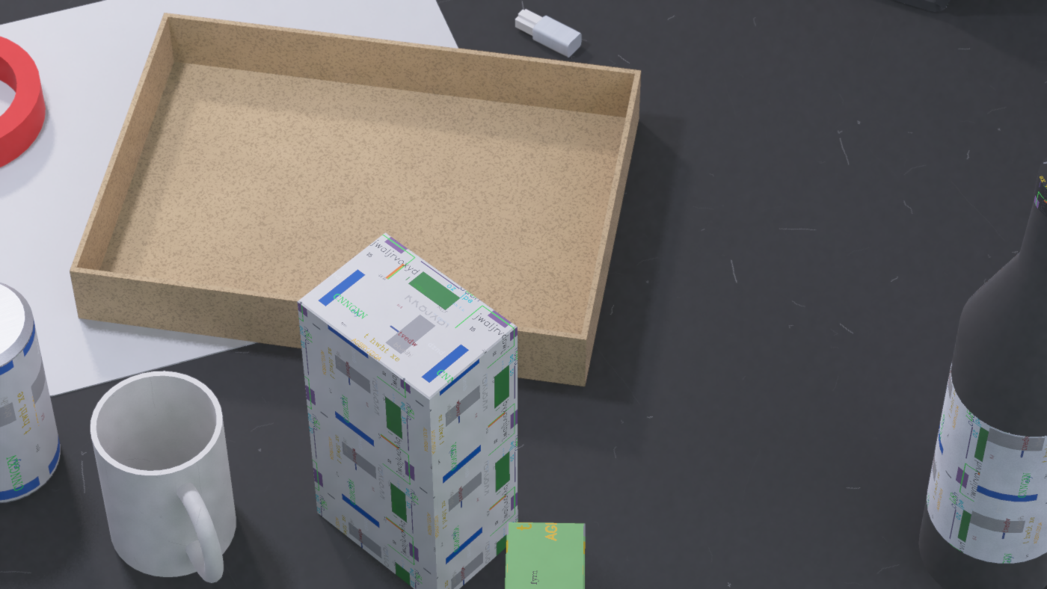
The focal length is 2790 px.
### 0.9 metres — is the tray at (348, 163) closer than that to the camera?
No.

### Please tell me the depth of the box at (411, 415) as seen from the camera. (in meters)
1.38

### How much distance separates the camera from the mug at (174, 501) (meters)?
1.46

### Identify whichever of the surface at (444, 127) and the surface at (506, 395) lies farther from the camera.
surface at (444, 127)

